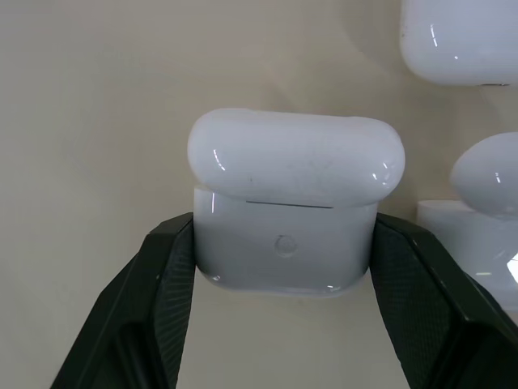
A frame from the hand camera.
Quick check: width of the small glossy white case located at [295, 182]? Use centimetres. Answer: 4.8 centimeters
